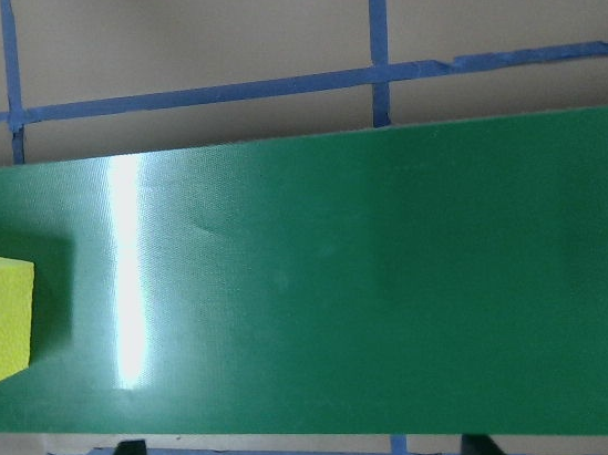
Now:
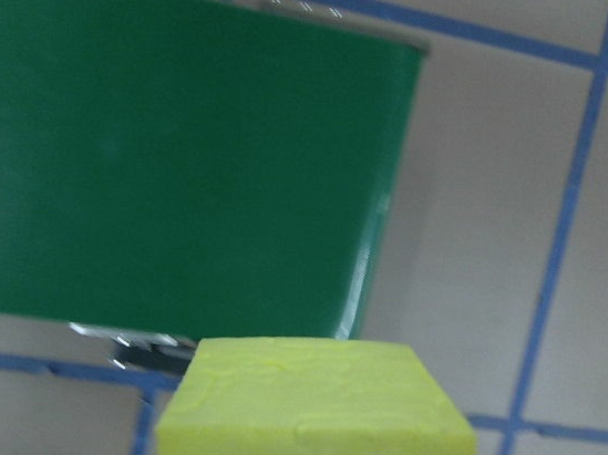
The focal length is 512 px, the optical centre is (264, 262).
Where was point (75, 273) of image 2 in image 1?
out of view
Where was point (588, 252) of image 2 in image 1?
out of view
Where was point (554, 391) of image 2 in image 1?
out of view
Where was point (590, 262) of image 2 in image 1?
out of view
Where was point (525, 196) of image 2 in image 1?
out of view
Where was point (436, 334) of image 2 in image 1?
out of view
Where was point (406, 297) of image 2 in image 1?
out of view
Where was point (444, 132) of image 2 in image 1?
out of view
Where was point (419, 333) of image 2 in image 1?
out of view
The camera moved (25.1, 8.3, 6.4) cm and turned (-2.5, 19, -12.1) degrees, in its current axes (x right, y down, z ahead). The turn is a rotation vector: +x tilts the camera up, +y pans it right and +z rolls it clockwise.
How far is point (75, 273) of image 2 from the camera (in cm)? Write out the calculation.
Match in image 1: out of view, so can't triangulate
Depth ≈ 22.6 cm
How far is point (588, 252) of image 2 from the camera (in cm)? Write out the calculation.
Match in image 1: out of view, so can't triangulate
Depth ≈ 33.1 cm
